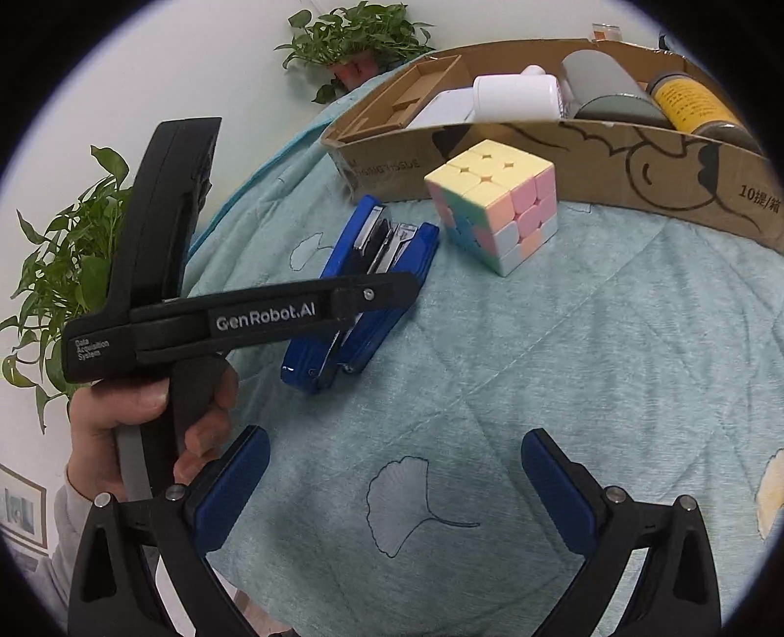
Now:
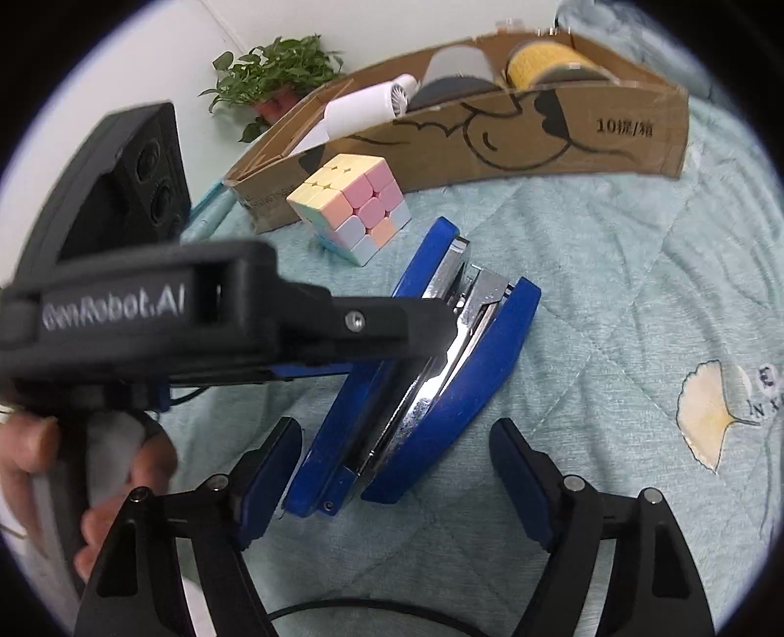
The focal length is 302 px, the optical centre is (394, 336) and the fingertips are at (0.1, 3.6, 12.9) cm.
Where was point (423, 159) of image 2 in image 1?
[576, 170]
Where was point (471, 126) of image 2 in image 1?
[636, 154]
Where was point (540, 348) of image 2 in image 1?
[683, 416]
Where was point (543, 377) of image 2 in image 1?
[681, 445]
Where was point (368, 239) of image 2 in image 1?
[518, 249]
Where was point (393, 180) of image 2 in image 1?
[554, 189]
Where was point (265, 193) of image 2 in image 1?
[377, 163]
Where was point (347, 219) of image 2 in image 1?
[507, 224]
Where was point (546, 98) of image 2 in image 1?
[709, 150]
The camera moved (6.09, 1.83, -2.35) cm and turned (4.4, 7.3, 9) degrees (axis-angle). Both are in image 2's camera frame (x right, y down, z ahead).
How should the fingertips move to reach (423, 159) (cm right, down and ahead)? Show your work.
Match in image 1: (576, 170)
Lens distortion: too large to triangulate
Depth by eye ≈ 19.3 cm
Right of the camera ≈ 2.1 cm
Down from the camera ≈ -13.0 cm
Offset = (right, down, depth) − fingertips = (2.1, -13.0, 19.3) − (0.1, 3.6, 12.9) = (2.0, -16.6, 6.4) cm
If I closed now, would that point be between the fingertips? no
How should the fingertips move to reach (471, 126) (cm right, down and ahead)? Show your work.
Match in image 1: (636, 154)
Lens distortion: too large to triangulate
Depth by eye ≈ 15.9 cm
Right of the camera ≈ 5.1 cm
Down from the camera ≈ -13.9 cm
Offset = (right, down, depth) − fingertips = (5.1, -13.9, 15.9) − (0.1, 3.6, 12.9) = (5.0, -17.5, 3.0) cm
If I closed now, would that point be between the fingertips? no
